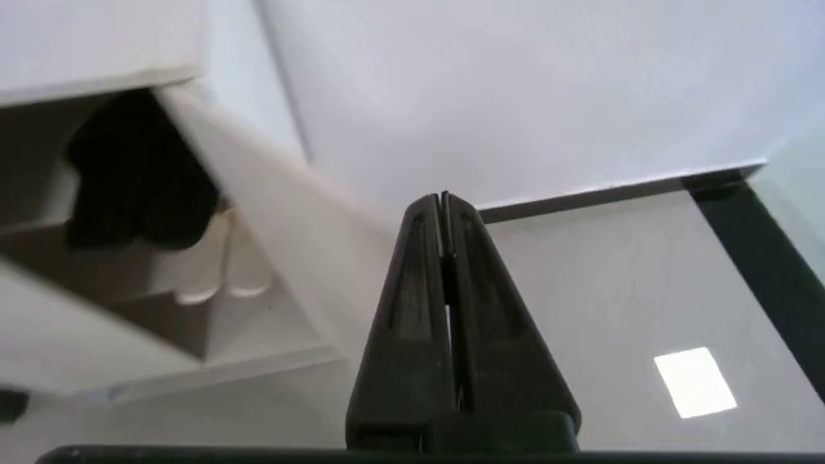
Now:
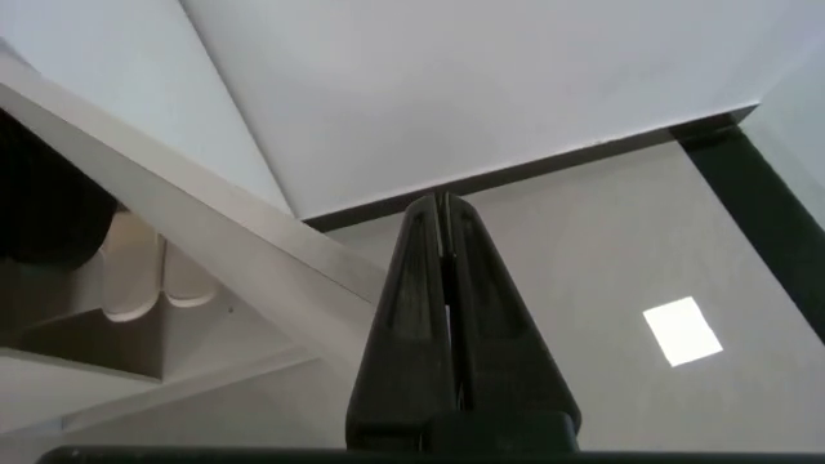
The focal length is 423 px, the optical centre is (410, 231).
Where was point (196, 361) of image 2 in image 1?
[237, 349]
